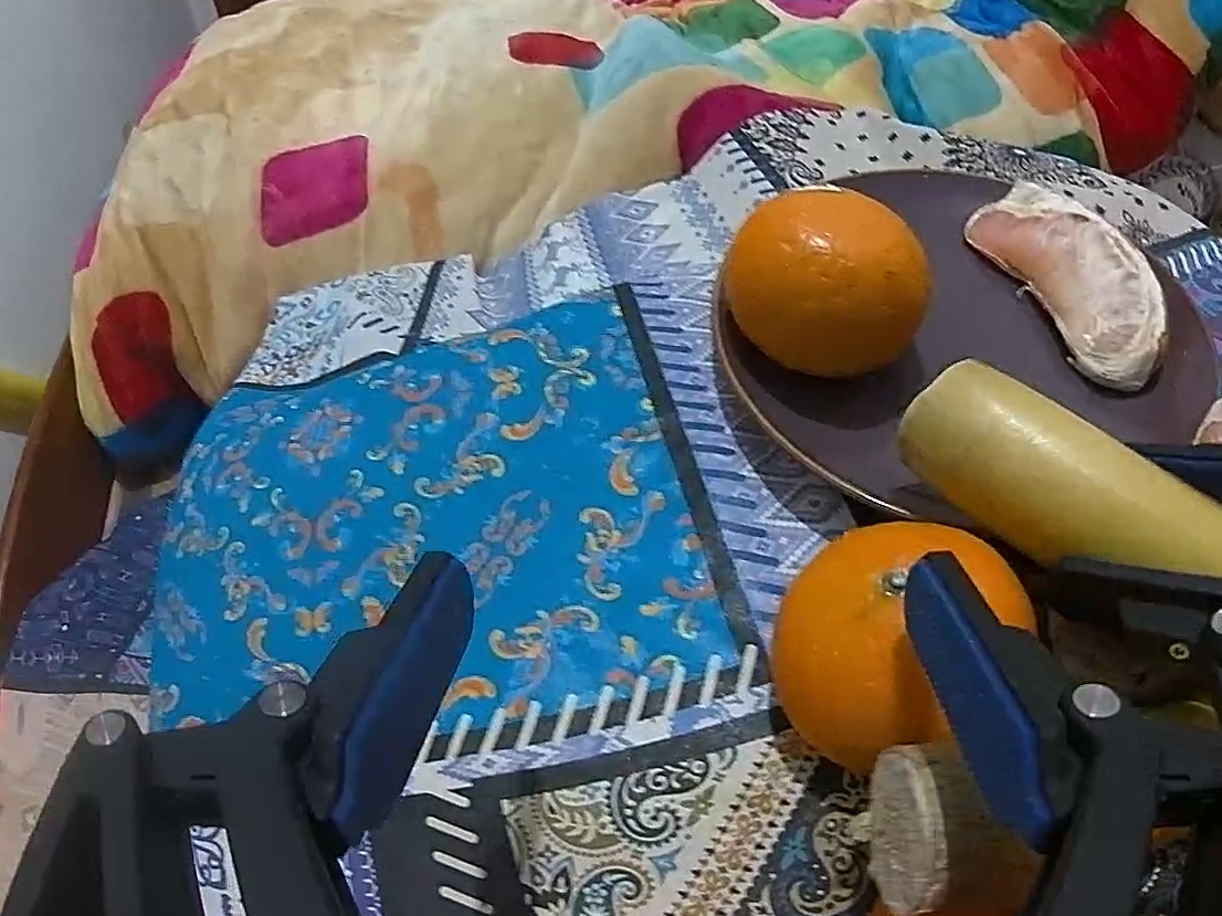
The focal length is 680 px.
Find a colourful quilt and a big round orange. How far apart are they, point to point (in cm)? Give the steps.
Colourful quilt: at (341, 127), depth ≈ 45.1 cm
Big round orange: at (827, 276), depth ≈ 19.5 cm
Difference in the image plane ≈ 35.3 cm
Depth difference = 45.1 − 19.5 = 25.6 cm
Straight-line distance = √(difference in the image plane² + depth difference²) = √(35.3² + 25.6²) = 43.6 cm
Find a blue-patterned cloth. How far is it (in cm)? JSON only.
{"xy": [525, 451], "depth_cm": 22.6}
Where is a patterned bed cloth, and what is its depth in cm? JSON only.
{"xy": [630, 895], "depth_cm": 12.9}
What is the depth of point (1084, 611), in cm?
13.0
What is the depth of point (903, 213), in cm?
29.0
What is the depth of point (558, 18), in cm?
60.2
